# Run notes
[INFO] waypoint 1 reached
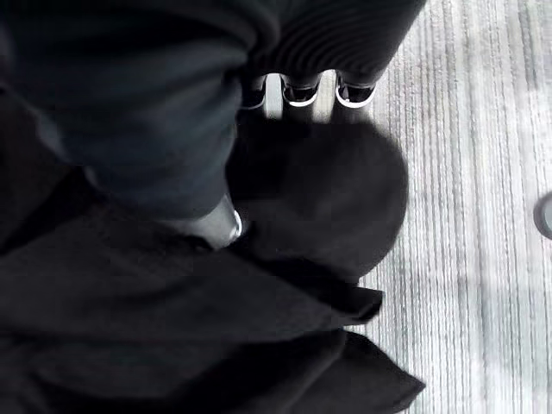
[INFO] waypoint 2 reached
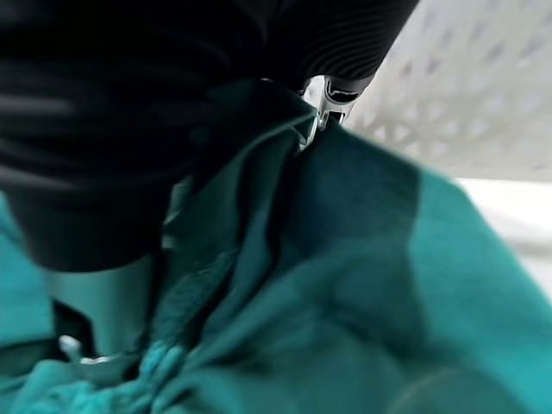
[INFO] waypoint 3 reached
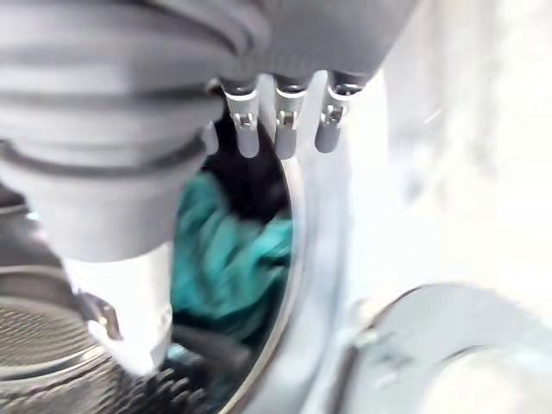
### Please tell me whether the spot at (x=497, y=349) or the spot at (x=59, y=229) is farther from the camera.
the spot at (x=497, y=349)

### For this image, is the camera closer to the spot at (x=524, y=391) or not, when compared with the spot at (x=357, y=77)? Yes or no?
no

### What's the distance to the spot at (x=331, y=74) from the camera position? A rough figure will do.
10 cm

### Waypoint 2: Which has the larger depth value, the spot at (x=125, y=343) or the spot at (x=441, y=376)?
the spot at (x=441, y=376)

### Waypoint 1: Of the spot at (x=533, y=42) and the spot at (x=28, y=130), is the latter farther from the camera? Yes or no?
no

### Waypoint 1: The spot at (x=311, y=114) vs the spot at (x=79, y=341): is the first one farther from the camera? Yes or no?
yes

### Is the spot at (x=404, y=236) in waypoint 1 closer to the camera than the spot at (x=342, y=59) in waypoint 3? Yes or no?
no

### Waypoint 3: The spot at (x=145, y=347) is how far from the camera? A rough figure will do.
9 cm

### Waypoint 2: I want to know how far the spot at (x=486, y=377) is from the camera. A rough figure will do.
9 cm

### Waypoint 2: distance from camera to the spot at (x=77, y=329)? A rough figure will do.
6 cm

